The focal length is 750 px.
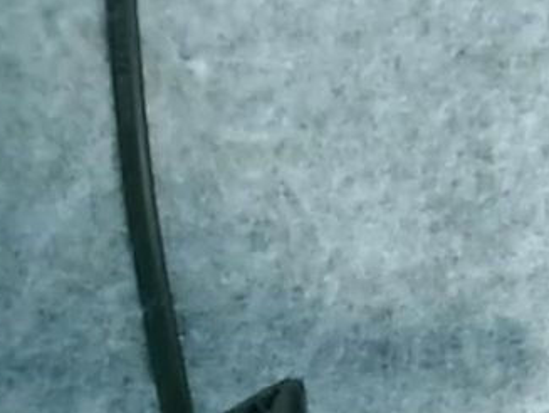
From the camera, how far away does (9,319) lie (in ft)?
0.46

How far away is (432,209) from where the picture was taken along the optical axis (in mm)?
136

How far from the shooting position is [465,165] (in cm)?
13.6

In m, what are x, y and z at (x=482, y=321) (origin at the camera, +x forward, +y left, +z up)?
(0.134, -0.038, -0.021)

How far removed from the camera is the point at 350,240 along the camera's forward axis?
136 millimetres

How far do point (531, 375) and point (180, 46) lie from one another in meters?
0.09

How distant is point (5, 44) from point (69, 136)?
0.02 meters

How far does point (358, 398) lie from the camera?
13.4 centimetres

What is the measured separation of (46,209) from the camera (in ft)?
0.46

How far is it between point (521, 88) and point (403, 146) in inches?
0.95

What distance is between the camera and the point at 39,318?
13.8cm

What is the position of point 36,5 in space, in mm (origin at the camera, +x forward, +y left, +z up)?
(142, 41, 35)

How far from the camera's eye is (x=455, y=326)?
13.4 centimetres

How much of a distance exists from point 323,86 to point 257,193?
0.074 ft

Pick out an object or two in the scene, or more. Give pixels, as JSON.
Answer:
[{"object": "black cord", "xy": [141, 197]}]
